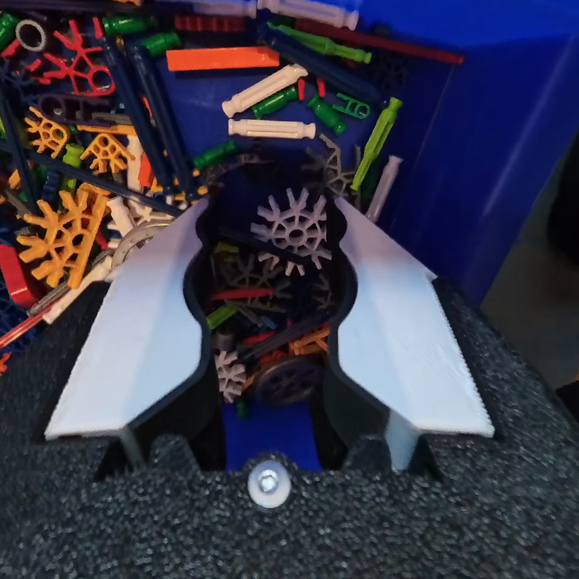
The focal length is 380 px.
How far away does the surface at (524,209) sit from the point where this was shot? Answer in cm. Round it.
approximately 12 centimeters
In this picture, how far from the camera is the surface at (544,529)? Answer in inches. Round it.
approximately 2 inches
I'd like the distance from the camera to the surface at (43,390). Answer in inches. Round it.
approximately 3 inches
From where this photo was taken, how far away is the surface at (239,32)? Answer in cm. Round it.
approximately 12 centimeters
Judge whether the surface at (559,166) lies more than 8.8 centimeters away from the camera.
yes
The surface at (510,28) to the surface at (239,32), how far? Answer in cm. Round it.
approximately 8 centimeters
